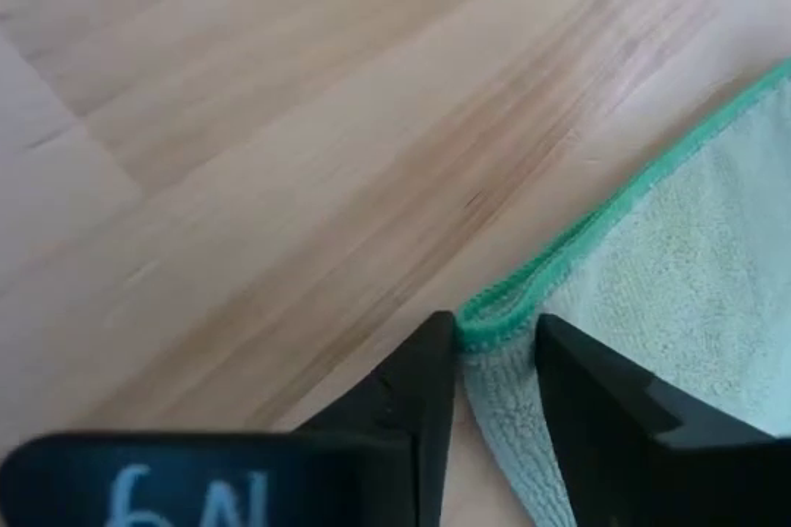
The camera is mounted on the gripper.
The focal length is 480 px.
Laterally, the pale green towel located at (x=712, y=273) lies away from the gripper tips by 7.2 centimeters right.
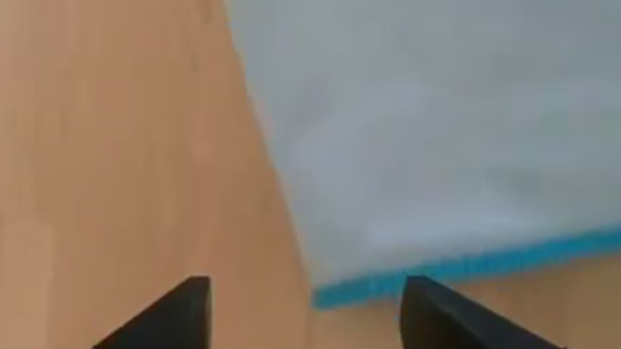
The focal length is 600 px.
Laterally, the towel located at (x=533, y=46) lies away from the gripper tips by 5.8 centimeters right.
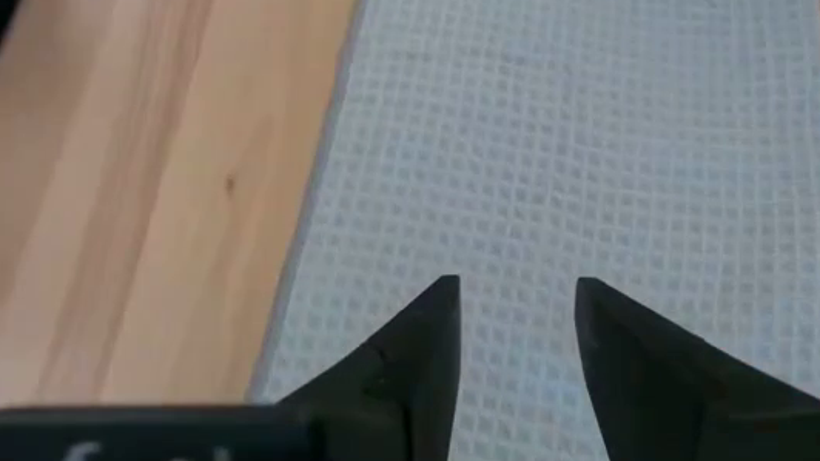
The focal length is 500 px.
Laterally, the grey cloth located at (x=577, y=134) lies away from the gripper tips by 2.9 centimeters right.
